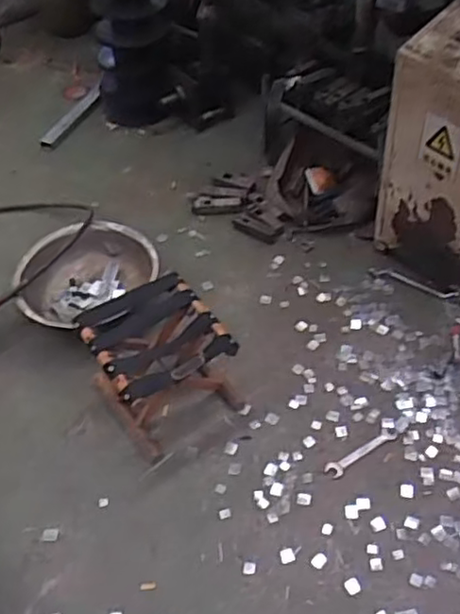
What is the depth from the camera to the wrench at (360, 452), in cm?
170.2
